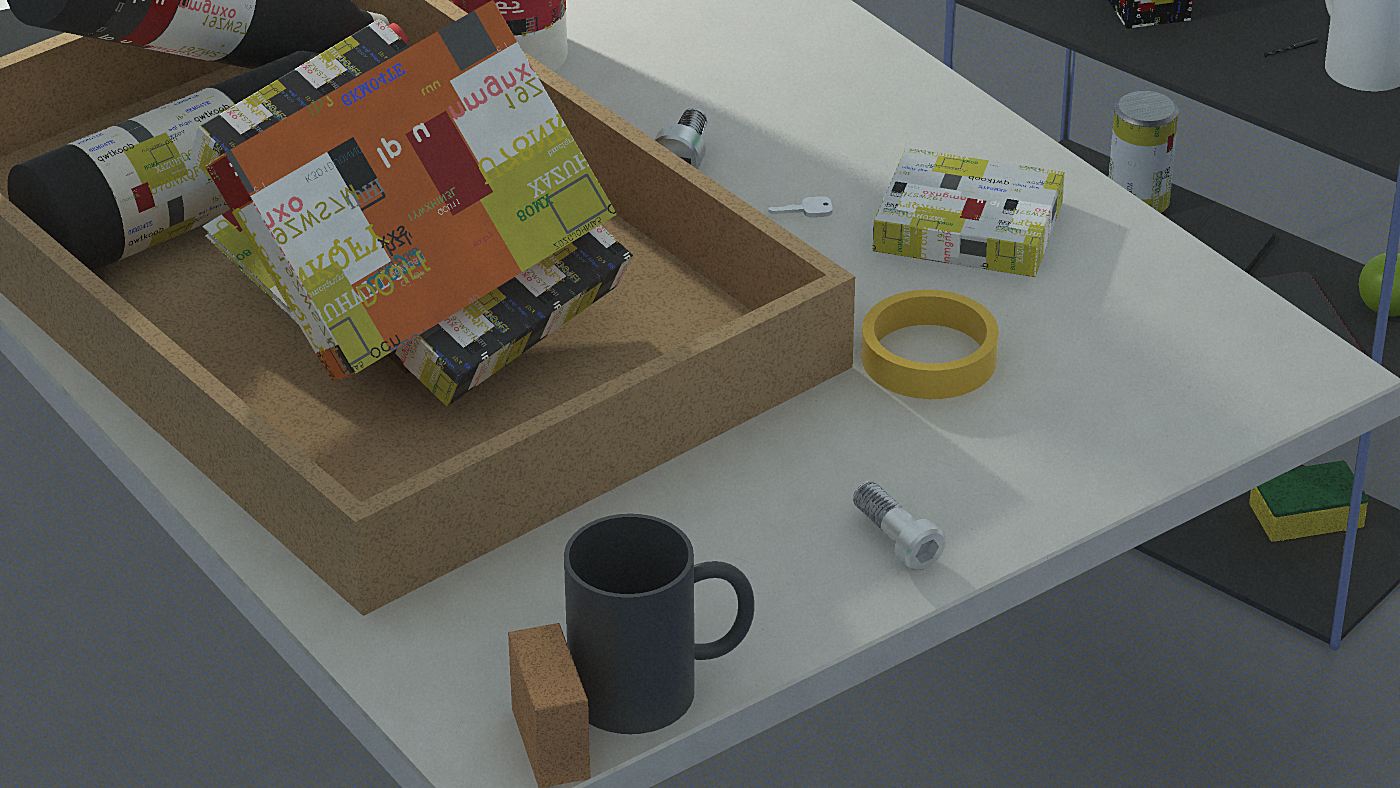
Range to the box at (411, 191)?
~7.3 feet.
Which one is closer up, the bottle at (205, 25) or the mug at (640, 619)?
The mug.
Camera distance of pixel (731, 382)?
~7.3 feet.
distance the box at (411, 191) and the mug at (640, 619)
~1.3 feet.
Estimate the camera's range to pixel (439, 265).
~7.3 feet.
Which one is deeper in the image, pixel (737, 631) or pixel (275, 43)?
Pixel (275, 43).
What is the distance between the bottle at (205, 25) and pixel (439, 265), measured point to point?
~1.0 feet.
